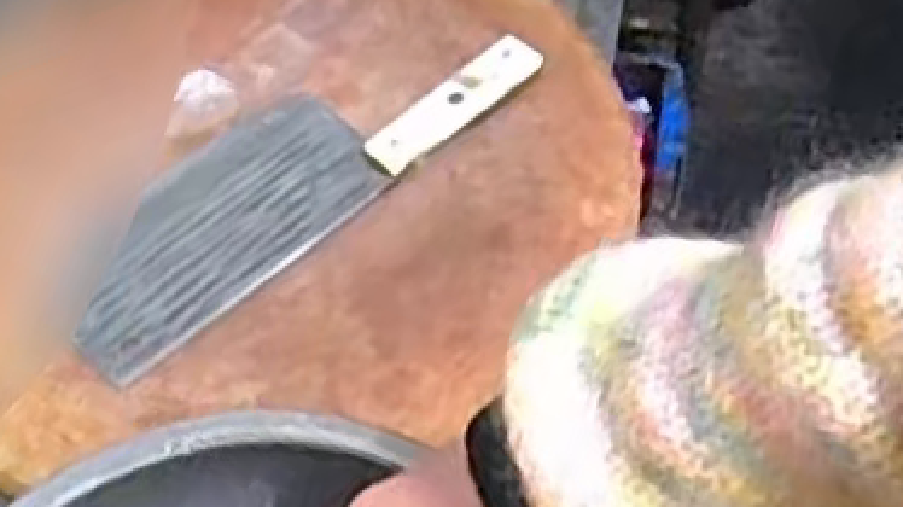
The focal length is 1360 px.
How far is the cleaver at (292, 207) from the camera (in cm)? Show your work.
Edge pixels: (79, 359), (508, 36)
Real size ≈ 29.6 cm
Size in the image = √((508 − 79)² + (359 − 36)²) = 537 px
Distance from the camera = focal length × real size ÷ size in the image = 1360 × 29.6 ÷ 537 = 75.0 cm
